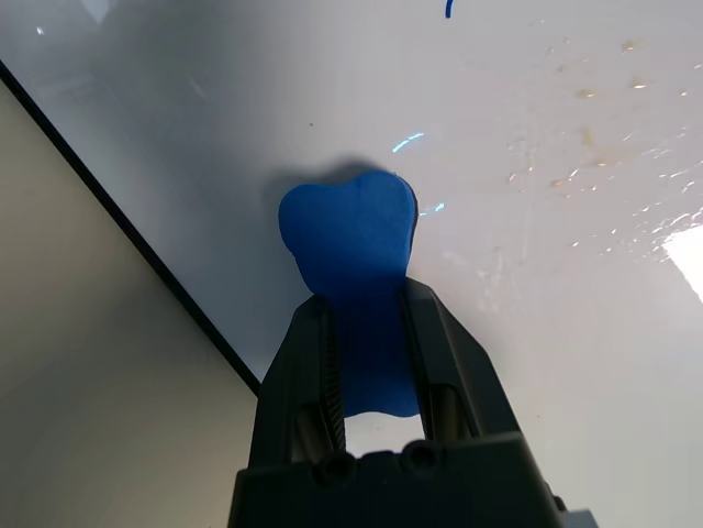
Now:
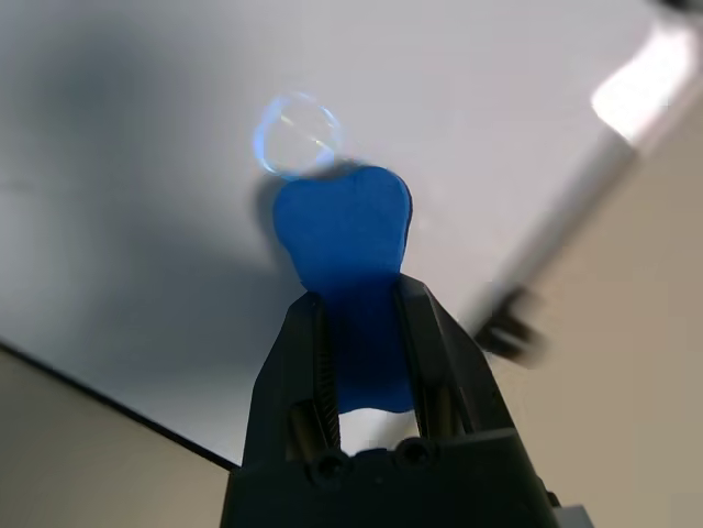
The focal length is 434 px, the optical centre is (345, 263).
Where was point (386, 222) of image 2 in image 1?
moved
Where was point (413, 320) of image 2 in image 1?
on the gripper
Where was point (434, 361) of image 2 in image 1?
on the gripper
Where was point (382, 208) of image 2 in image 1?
moved
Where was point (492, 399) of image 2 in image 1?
on the gripper
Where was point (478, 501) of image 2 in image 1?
on the gripper
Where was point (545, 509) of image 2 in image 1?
on the gripper
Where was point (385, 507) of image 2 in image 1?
on the gripper
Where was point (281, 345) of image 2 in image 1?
on the gripper
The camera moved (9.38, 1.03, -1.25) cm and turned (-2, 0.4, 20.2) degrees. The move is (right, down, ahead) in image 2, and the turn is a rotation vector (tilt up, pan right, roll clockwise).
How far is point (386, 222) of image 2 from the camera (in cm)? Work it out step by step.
Same point in image 1: it moved, so can't triangulate
Estimated depth ≈ 12.6 cm
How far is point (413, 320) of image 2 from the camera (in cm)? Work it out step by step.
Same point in image 1: it moves with the camera, so can't triangulate
Estimated depth ≈ 10.7 cm
